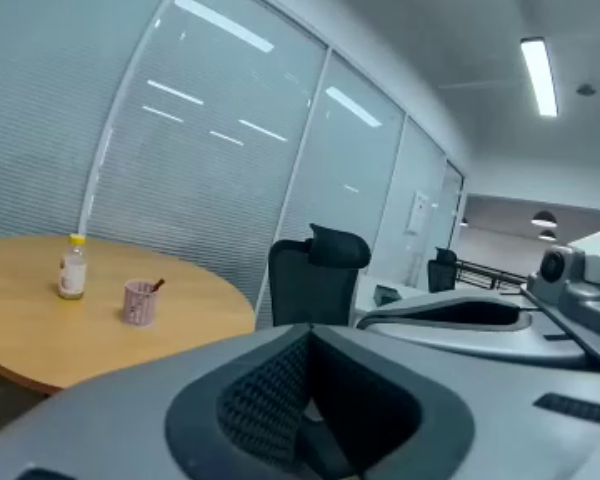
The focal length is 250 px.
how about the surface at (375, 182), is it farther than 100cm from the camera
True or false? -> True.
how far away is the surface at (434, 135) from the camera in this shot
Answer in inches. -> About 99.4in.
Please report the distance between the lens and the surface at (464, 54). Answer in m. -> About 2.234m.
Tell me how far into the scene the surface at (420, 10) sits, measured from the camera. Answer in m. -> About 1.832m.
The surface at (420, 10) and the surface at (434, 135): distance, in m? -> About 1.426m.
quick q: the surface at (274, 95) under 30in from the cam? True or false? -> False.
